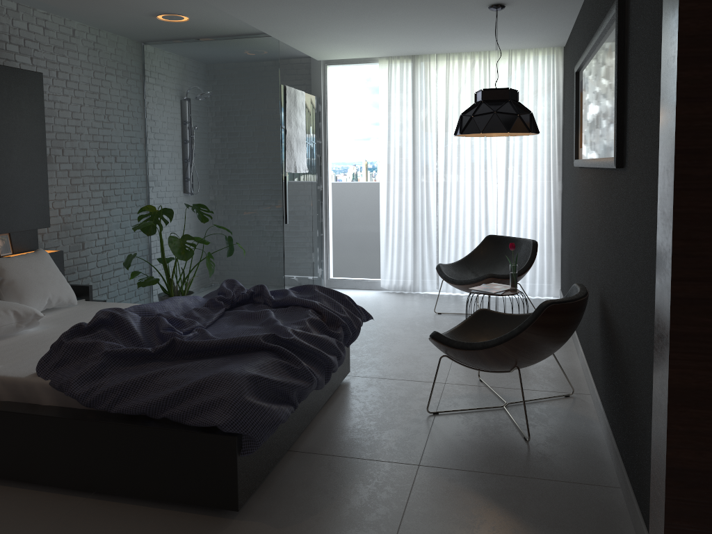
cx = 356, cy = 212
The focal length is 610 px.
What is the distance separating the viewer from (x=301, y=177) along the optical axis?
241 inches

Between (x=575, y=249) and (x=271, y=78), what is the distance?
9.82 feet

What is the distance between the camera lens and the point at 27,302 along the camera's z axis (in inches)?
147

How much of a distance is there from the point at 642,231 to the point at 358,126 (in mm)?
4670

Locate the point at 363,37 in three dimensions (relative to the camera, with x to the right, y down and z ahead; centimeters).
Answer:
(7, -153, 537)

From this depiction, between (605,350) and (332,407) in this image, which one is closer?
(605,350)

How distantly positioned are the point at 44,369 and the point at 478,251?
4.01 metres

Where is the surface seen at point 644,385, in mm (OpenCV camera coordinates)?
(1020, 612, 2168)

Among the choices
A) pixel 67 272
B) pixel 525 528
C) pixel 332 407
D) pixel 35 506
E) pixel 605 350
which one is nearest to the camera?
pixel 525 528

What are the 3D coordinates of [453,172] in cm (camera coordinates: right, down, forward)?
(101, -41, 637)

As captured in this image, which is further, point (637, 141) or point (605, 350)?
point (605, 350)

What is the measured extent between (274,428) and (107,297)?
137 inches

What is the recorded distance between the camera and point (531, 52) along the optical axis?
6.09 m

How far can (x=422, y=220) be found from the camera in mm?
6450

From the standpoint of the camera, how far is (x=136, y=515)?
2.41 meters

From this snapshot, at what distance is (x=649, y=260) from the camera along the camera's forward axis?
6.95ft

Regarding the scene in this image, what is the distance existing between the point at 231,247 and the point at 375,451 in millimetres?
2905

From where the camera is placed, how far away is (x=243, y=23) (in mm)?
5116

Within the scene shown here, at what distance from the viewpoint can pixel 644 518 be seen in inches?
84.6

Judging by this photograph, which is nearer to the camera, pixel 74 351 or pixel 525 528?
pixel 525 528

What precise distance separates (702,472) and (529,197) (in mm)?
5396

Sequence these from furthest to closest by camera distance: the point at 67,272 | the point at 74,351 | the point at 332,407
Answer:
the point at 67,272
the point at 332,407
the point at 74,351

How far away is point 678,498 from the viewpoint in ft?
3.22
